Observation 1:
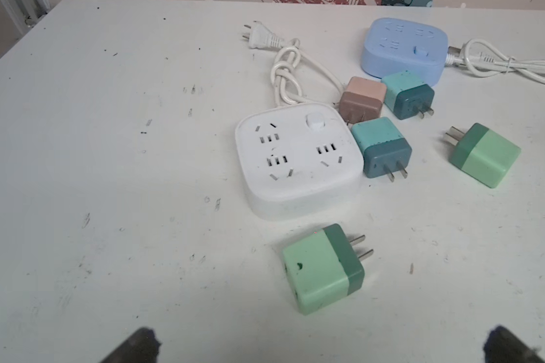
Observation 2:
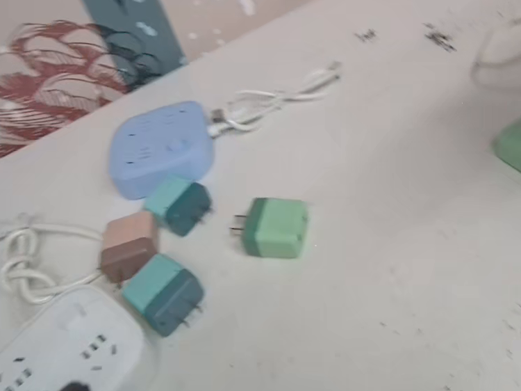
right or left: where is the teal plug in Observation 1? right
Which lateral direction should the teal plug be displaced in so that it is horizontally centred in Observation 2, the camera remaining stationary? right
